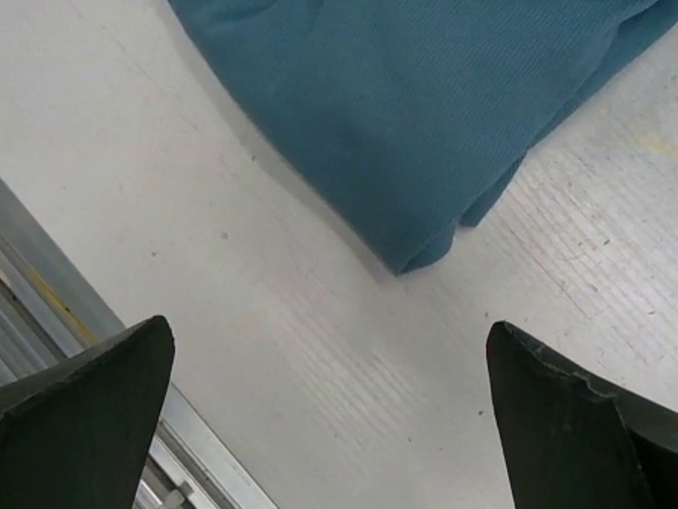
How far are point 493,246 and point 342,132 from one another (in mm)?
82

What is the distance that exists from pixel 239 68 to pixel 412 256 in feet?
0.38

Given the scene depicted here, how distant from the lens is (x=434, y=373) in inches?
10.30

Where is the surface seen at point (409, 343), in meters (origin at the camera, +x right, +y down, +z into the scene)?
(0.032, 0.040, 0.264)

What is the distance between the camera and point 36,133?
0.996ft

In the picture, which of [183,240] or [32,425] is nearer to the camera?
[32,425]

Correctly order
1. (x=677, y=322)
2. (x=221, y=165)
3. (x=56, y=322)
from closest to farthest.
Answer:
(x=677, y=322)
(x=221, y=165)
(x=56, y=322)

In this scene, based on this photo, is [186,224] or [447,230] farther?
[186,224]

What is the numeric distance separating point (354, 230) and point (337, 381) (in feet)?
0.23

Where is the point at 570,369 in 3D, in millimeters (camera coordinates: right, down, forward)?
(43, 21, 108)

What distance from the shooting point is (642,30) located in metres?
0.24

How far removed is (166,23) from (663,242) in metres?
0.25

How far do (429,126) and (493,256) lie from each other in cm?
6.2

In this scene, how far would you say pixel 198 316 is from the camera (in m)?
0.28

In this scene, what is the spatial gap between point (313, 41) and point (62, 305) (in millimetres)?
183

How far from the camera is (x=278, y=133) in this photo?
270 millimetres

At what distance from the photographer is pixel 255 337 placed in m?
0.28

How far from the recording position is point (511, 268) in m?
0.26

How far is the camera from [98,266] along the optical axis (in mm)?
297

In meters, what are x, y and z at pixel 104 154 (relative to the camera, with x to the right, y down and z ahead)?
(-0.116, -0.049, 0.296)

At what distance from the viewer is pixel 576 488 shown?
0.09 meters

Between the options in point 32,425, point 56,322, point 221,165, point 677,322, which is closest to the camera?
point 32,425

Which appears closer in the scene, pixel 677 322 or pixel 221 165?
pixel 677 322
